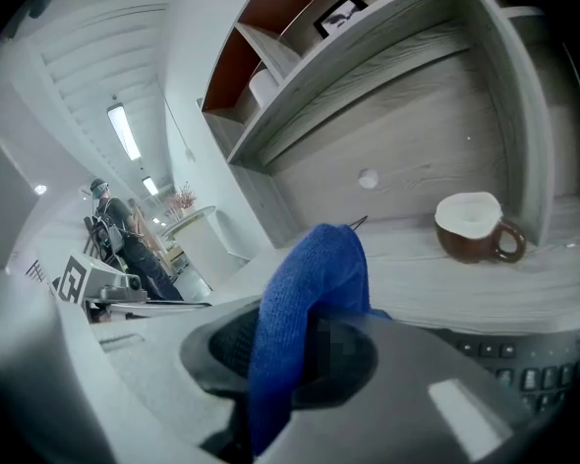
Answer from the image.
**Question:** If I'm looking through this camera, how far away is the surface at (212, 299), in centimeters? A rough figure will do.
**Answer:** 40cm.

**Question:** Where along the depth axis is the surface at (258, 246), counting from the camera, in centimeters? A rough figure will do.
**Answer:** 126cm.

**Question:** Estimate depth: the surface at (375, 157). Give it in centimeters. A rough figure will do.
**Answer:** 28cm.

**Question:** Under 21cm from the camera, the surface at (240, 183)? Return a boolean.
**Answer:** False

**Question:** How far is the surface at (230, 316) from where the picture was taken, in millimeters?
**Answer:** 70mm.

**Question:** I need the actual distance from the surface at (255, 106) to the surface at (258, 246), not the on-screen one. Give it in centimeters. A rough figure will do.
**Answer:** 104cm.

